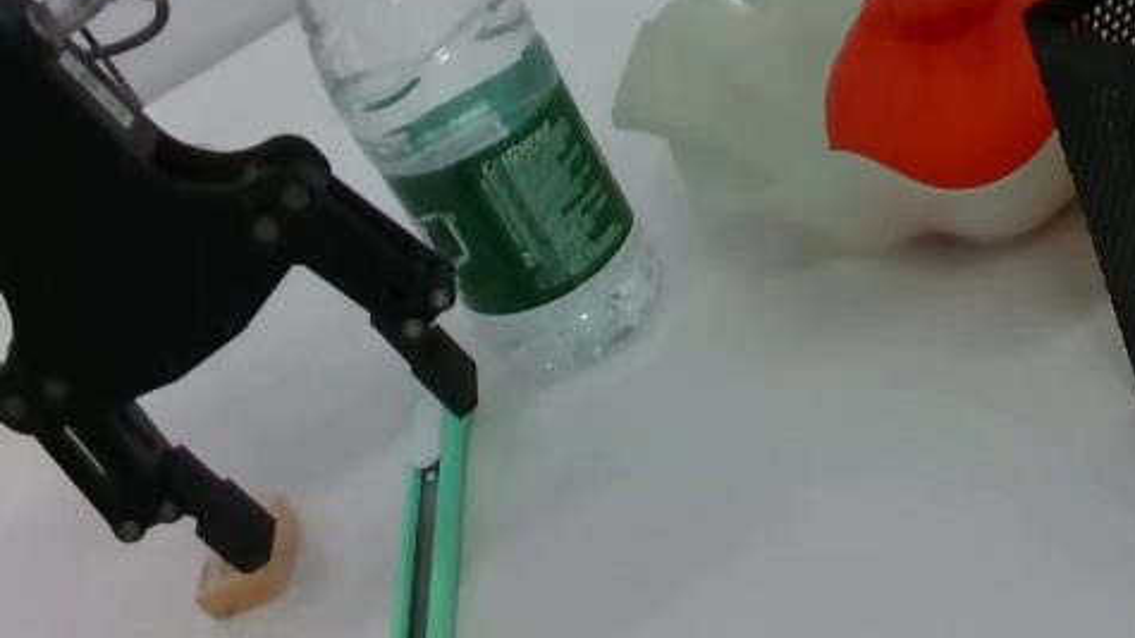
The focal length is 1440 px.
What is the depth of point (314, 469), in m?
0.453
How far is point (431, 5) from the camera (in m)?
0.385
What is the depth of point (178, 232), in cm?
32.7
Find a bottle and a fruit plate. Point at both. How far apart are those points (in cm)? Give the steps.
Bottle: at (433, 60), depth ~ 38.6 cm
Fruit plate: at (725, 77), depth ~ 49.3 cm
Difference in the image plane ~ 7.4 cm
Depth difference = 49.3 - 38.6 = 10.7 cm
Total distance = sqrt(difference in the image plane**2 + depth difference**2) = sqrt(7.4**2 + 10.7**2) = 13.0 cm
